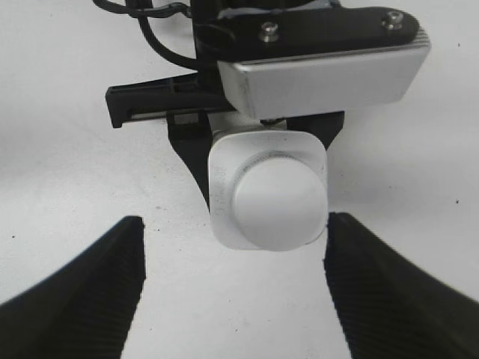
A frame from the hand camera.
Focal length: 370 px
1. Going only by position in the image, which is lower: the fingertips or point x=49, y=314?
Point x=49, y=314
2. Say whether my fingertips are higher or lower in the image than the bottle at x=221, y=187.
Lower
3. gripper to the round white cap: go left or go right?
Right
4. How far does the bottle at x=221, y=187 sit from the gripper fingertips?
5.7 cm
